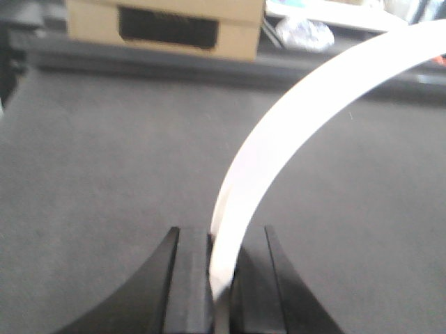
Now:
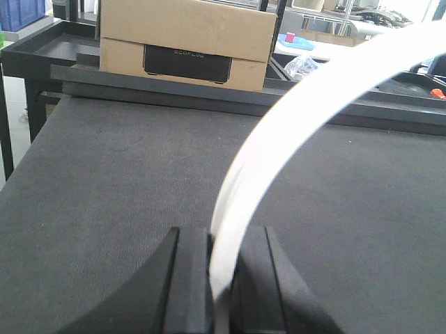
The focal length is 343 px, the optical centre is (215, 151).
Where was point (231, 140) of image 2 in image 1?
[223, 119]
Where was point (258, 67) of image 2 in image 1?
[249, 32]
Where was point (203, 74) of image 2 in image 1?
[189, 42]
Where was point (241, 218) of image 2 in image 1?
moved
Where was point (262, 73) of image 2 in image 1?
[254, 39]
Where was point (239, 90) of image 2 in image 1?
[230, 60]
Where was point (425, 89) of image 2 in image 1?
hidden
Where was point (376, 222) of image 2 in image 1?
[385, 212]
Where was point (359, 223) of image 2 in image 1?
[366, 214]
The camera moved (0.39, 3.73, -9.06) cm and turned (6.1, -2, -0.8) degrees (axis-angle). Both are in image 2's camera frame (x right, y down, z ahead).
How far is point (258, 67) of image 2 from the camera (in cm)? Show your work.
In image 1: (249, 32)
Lens distortion: small
With the camera's turn undone = (249, 32) rotated by (-6.1, 2, 0.8) degrees = (261, 72)
Disparity in y = 72 - 67 = 5 px, too small to triangulate
Depth ~ 98.8 cm
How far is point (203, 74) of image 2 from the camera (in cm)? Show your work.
In image 1: (189, 42)
Lens distortion: small
With the camera's turn undone = (189, 42) rotated by (-6.1, 2, 0.8) degrees = (203, 81)
Disparity in y = 81 - 74 = 7 px, too small to triangulate
Depth ~ 97.3 cm
